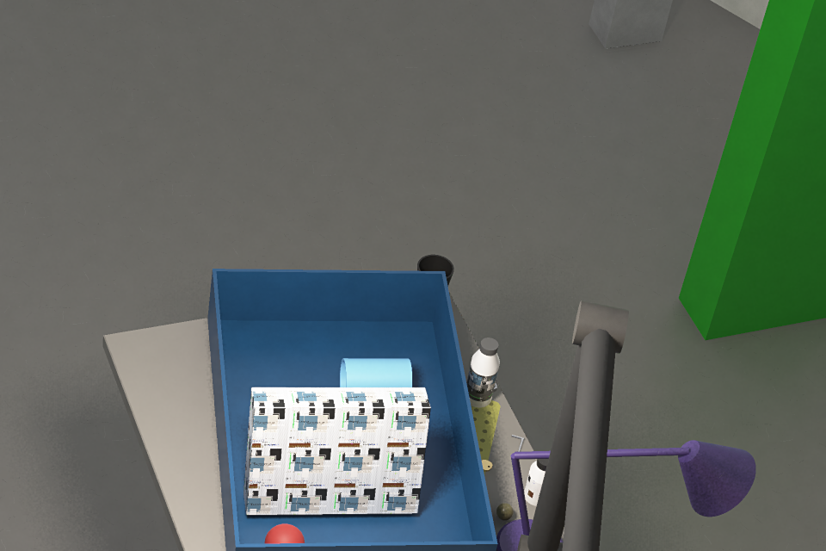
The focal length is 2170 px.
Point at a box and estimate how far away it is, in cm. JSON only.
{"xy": [335, 450], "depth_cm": 337.3}
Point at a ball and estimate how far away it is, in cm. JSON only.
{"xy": [504, 511], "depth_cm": 347.6}
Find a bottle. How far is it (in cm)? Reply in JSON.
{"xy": [483, 373], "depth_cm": 361.2}
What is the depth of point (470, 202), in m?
5.208
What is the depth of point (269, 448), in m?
3.352
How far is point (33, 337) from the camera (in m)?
4.693
